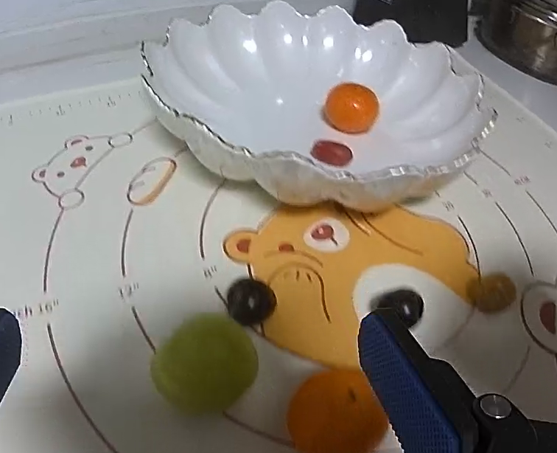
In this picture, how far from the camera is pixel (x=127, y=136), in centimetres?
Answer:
approx. 35.6 cm
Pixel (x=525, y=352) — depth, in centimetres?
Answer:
approx. 25.2 cm
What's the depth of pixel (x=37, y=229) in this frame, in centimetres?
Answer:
approx. 27.3 cm
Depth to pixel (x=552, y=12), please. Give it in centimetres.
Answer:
approx. 50.6 cm
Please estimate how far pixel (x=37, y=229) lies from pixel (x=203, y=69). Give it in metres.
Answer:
approx. 0.213 m
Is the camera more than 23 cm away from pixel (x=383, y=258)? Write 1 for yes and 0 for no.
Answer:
1
